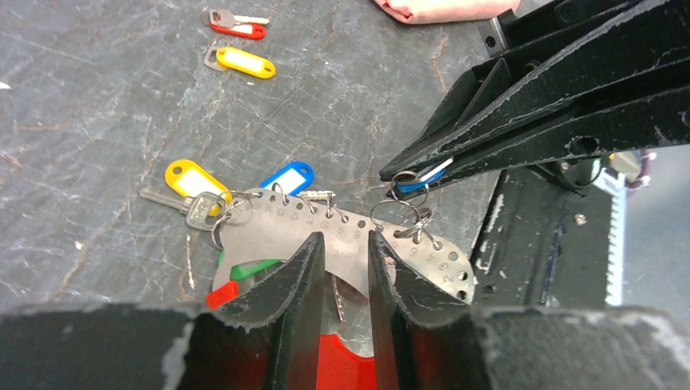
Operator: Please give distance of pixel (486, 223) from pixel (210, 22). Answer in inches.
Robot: 11.7
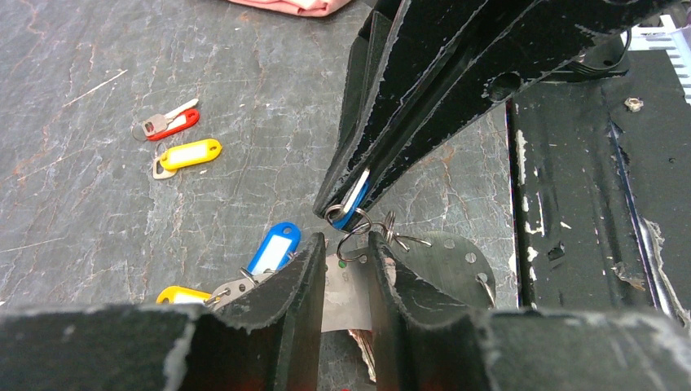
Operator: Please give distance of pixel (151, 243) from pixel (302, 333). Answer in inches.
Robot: 8.5
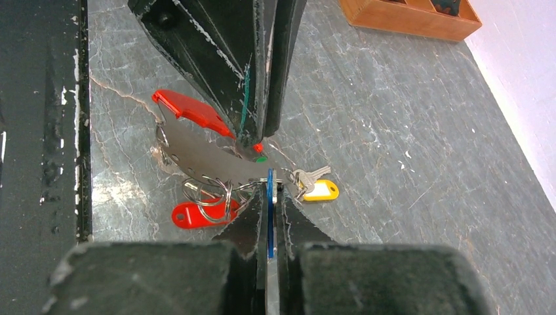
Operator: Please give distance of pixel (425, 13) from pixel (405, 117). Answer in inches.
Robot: 7.7
